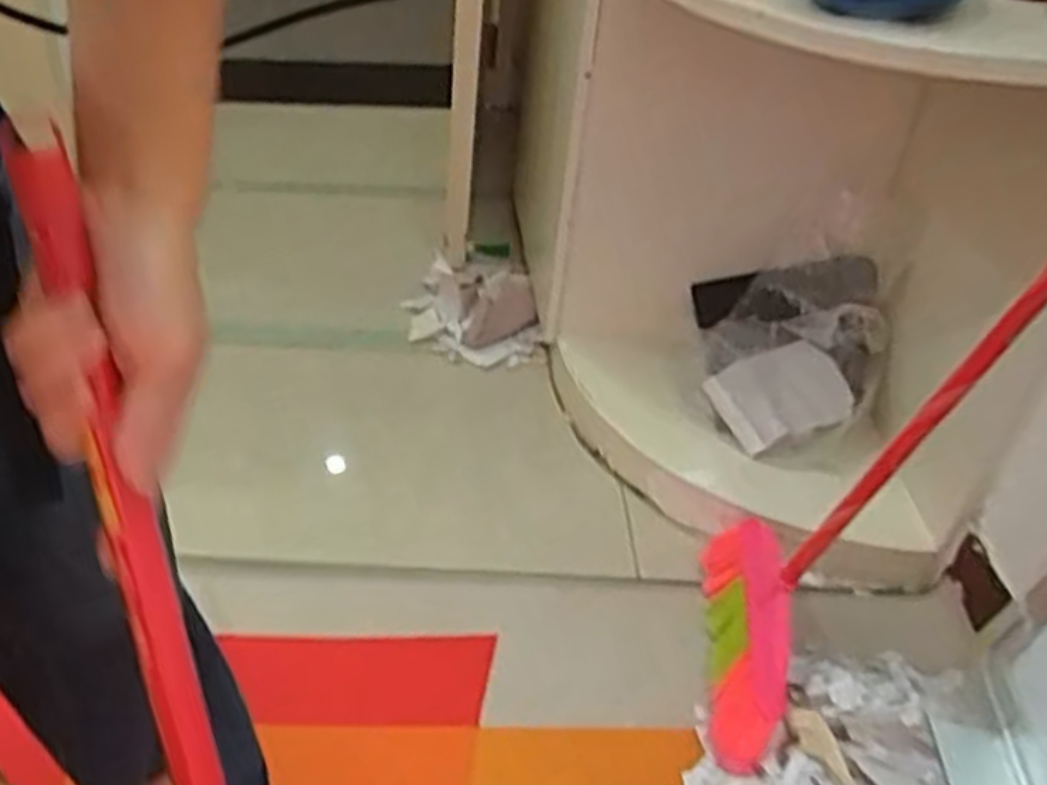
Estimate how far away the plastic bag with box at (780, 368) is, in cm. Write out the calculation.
Edges: (795, 263), (795, 450)
Real span ≈ 25.7 cm
Apparent span = 450 - 263 = 187 px
Focal length ≈ 1000 px
Distance from the camera = focal length · real span / apparent span = 1000 · 25.7 / 187 = 137.4 cm
